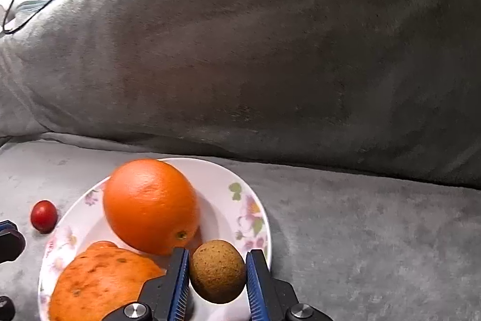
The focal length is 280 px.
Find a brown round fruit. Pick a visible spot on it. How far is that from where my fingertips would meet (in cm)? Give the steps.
Where the fingertips would meet: at (216, 262), depth ≈ 12.9 cm
Brown round fruit: at (217, 271), depth ≈ 10.9 cm
Ahead = object depth - fingertip depth = 10.9 - 12.9 = -2.0 cm
Right of the fingertips ≈ 0.0 cm
Down from the fingertips ≈ -0.2 cm
Straight-line distance = √(ahead² + right² + down²) = √((-2.0)² + 0.0² + (-0.2)²) = 2.0 cm
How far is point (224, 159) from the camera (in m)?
0.277
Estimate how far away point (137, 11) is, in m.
0.189
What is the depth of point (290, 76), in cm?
19.3
